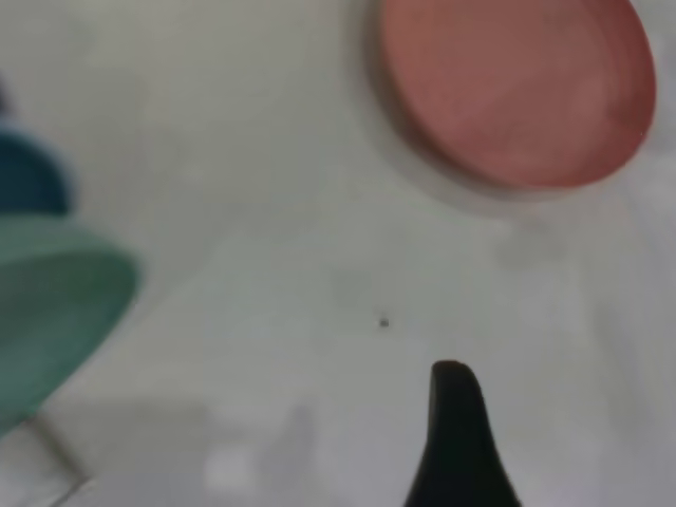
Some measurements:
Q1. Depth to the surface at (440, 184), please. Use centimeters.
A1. 39.9 cm

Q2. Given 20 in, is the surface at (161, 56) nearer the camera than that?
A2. yes

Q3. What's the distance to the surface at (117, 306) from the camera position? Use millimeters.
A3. 260 mm

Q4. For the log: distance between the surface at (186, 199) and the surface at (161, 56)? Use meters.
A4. 0.083 m

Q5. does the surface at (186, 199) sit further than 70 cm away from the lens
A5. no

